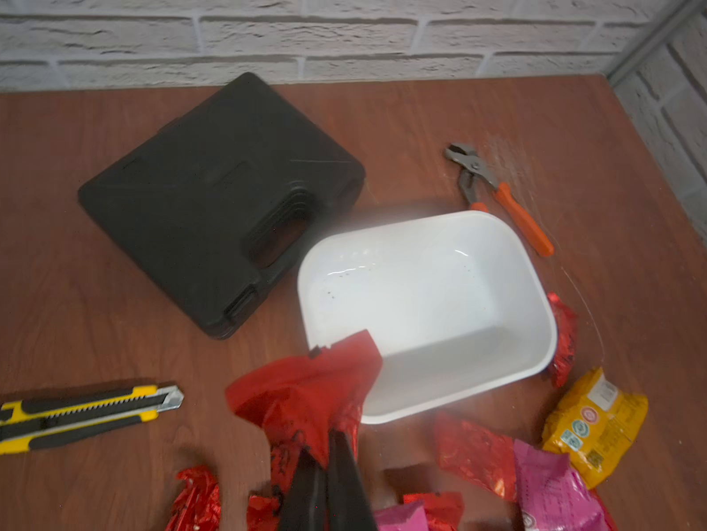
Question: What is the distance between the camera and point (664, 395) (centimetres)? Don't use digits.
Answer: Thirty-eight centimetres

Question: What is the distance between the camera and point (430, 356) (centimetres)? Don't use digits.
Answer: Thirty-four centimetres

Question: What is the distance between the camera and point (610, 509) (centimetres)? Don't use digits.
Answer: Thirty-three centimetres

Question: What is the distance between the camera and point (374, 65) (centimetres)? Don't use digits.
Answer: Forty-nine centimetres

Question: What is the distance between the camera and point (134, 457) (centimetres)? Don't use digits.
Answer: Twenty-five centimetres

